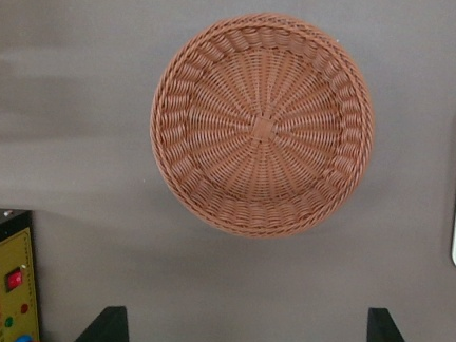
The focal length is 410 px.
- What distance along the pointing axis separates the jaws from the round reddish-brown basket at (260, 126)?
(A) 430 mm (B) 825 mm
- (A)
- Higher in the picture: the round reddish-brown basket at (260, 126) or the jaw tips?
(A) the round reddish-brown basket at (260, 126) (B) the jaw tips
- (A)
